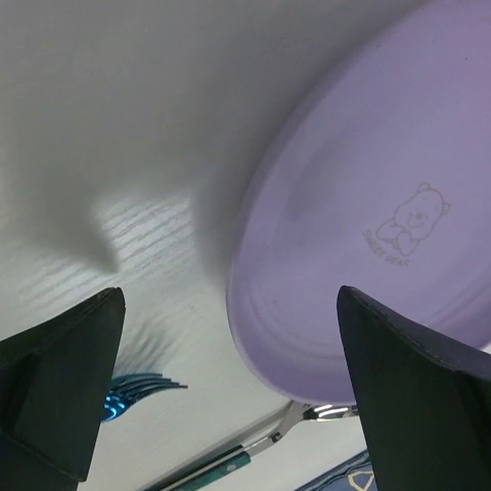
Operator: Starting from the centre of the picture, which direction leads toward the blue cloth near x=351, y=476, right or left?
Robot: right
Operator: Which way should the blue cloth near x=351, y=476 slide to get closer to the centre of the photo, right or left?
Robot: left
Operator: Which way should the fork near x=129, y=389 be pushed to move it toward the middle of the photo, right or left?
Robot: right
